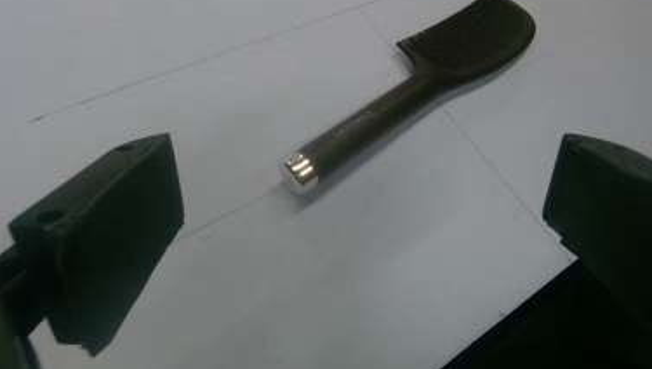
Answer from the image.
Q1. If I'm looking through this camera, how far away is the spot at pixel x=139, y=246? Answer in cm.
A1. Estimated at 7.6 centimetres.

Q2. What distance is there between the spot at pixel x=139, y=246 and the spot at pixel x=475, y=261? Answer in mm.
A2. That's roughly 155 millimetres.

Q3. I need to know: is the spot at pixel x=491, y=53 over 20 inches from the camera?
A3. No.

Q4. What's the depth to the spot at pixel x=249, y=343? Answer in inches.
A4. The camera is 6.2 inches from the spot at pixel x=249, y=343.

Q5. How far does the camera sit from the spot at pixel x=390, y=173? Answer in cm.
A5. Its depth is about 20.0 centimetres.

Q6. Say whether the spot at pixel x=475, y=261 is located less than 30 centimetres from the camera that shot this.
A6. Yes.

